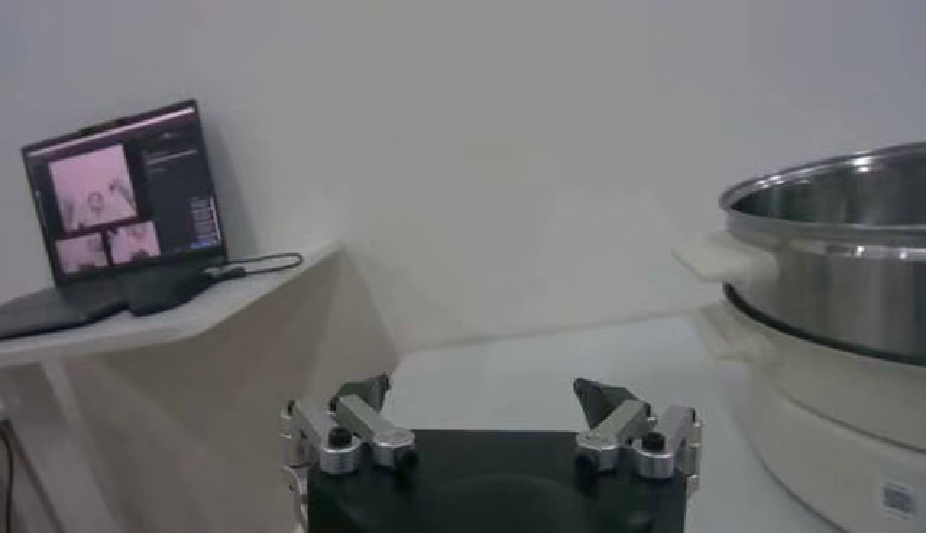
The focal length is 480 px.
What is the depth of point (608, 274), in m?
0.704
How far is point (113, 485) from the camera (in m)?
0.989
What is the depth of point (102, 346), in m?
0.471
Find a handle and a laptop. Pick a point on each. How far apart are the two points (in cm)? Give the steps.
Handle: at (721, 259), depth ~ 32.4 cm
Laptop: at (120, 178), depth ~ 78.5 cm
Gap across the image ~ 76.3 cm
Depth gap = 78.5 - 32.4 = 46.1 cm
Total distance = sqrt(gap across the image**2 + depth gap**2) = sqrt(76.3**2 + 46.1**2) = 89.1 cm
